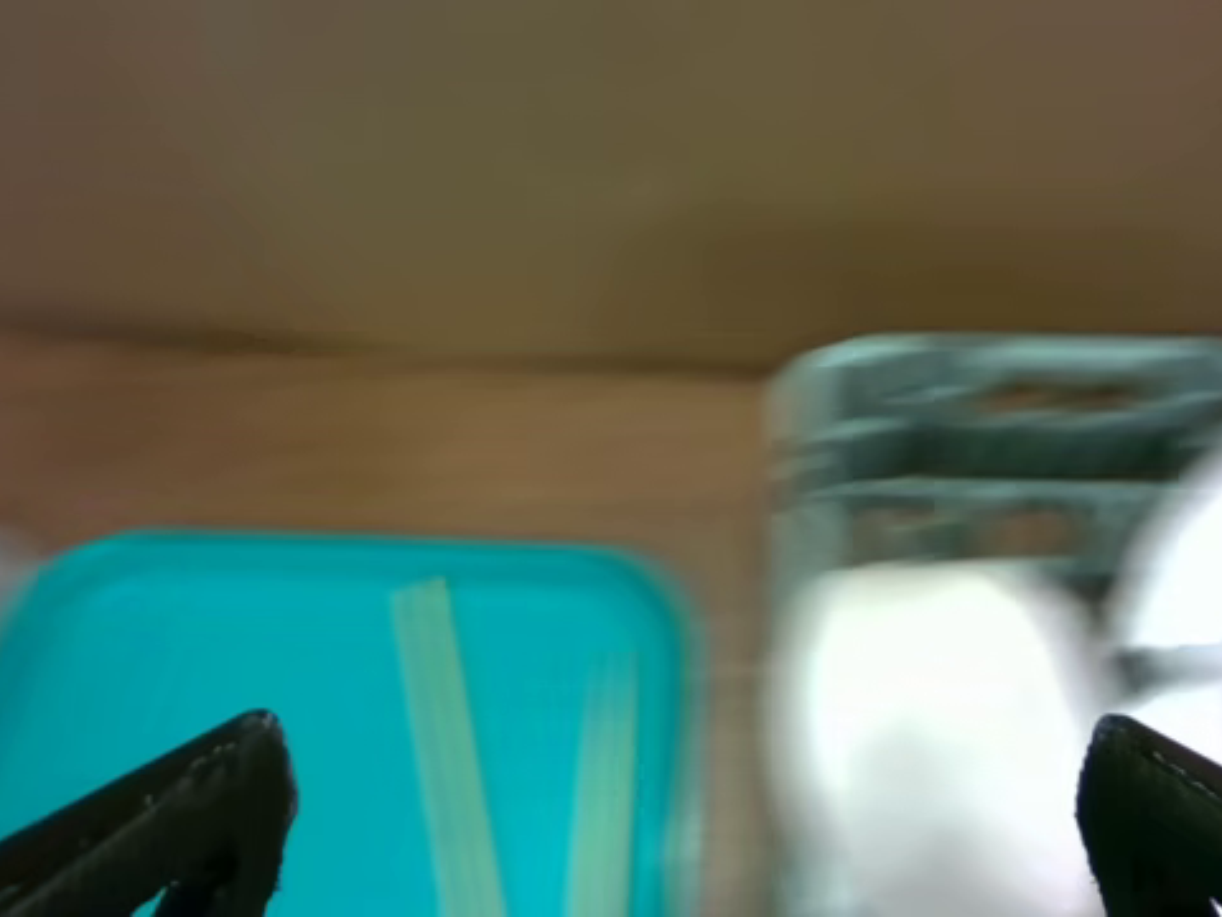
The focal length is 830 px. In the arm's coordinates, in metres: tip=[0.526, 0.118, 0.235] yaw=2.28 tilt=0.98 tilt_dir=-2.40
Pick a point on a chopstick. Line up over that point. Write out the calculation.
Chopstick: pixel (421, 610)
Spot straight below the gripper: (713, 899)
Offset right in the picture ≈ -0.128 m
Offset up in the picture ≈ 0.112 m
Picture right, in the arm's axes = (cos(yaw), sin(yaw)) = (cos(2.28), sin(2.28)) = (-0.651, 0.759)
Picture up, in the arm's axes = (-sin(yaw), cos(yaw)) = (-0.759, -0.651)
Move = offset right × picture right + offset up × picture up = -0.128 × (-0.651, 0.759) + 0.112 × (-0.759, -0.651) = (-0.002, -0.170) m
Target = tip + move = (0.526, 0.118) + (-0.002, -0.170) = (0.524, -0.052) m
Length of the move = √((-0.002)² + (-0.170)²) = 0.170 m
Lined up before the move (within 0.02 m)? 0.170 ≥ 0.02, so no
